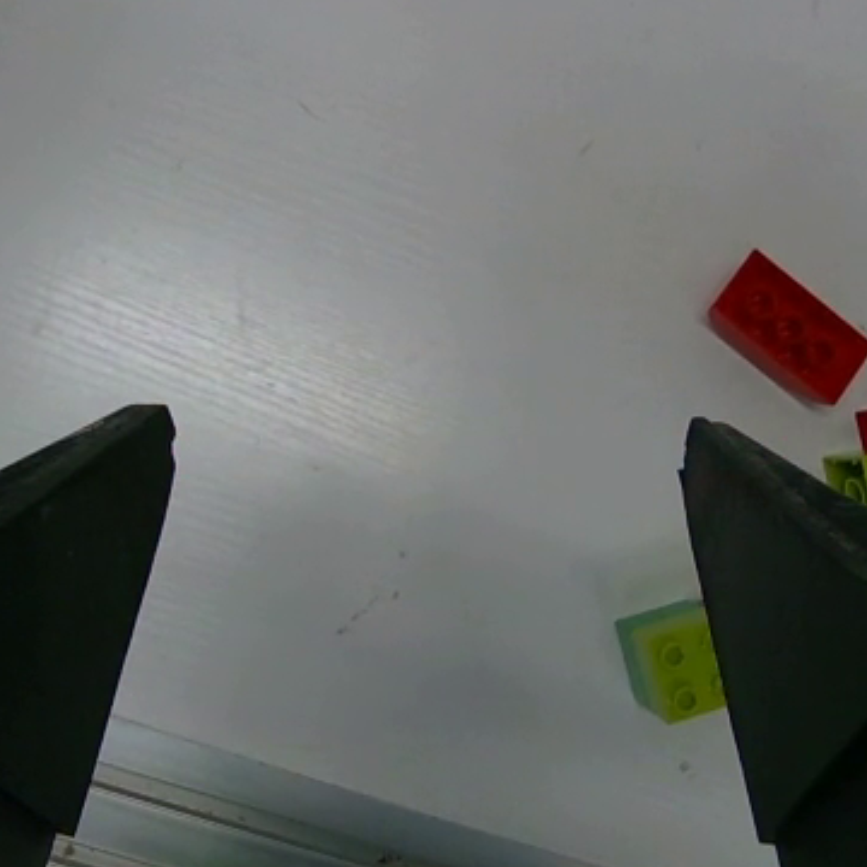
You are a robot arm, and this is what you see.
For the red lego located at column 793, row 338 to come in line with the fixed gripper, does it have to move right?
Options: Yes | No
No
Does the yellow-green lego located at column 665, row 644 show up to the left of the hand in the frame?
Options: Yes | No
No
